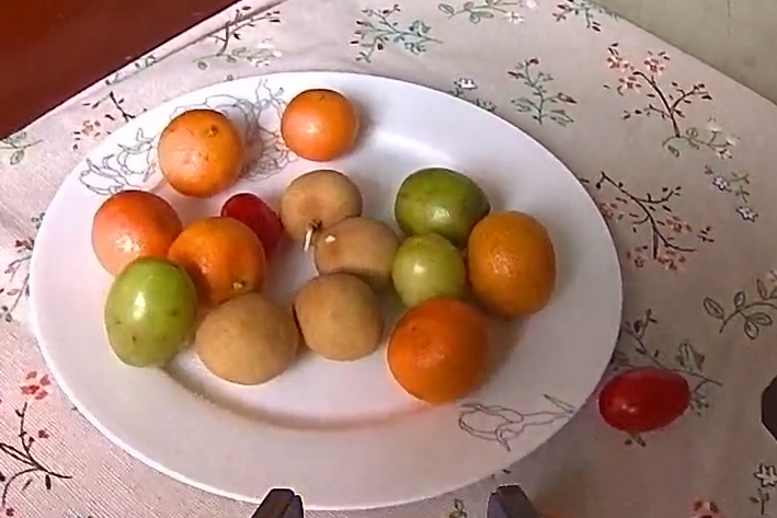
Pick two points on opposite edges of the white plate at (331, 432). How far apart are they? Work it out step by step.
Actual size ≈ 19.9 cm
Edges: (30, 291), (620, 291)
Apparent size = 620 - 30 = 590 px
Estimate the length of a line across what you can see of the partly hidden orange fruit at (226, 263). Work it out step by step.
Actual size ≈ 2.8 cm
Edges: (194, 222), (248, 292)
Apparent size = √((248 - 194)² + (292 - 222)²) = 88 px
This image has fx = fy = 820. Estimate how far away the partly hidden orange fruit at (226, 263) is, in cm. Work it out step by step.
Depth = focal length · actual size / apparent size = 820 · 2.8 / 88 = 26.1 cm
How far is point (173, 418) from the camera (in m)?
0.229
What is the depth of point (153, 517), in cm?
21.9
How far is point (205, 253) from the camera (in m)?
0.243
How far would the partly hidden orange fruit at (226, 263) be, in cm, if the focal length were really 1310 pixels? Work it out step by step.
Depth = focal length · actual size / apparent size = 1310 · 2.8 / 88 = 41.7 cm
